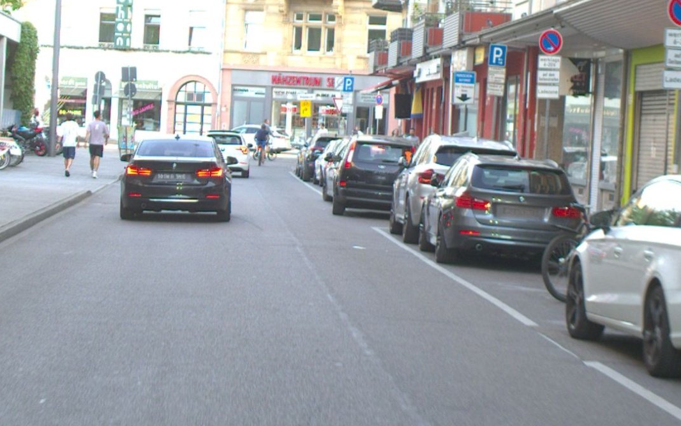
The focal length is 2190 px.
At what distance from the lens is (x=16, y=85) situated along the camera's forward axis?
78.1 metres

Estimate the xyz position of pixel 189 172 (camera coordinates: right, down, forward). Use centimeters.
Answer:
(-238, -64, 3453)

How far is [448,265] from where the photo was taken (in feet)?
86.4

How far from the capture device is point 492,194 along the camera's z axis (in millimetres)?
27207

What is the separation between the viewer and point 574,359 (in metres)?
15.9

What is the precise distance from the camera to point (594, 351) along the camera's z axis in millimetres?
16515

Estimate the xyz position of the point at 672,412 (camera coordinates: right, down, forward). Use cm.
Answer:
(193, 115, 1292)

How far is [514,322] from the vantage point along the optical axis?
18597 mm

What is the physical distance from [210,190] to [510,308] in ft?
48.2

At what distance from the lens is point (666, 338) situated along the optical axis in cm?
1546

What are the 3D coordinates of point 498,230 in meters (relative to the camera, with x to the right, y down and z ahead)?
(1.94, 0.21, 27.18)

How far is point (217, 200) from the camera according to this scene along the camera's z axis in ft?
113

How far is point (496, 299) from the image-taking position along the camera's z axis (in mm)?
21039
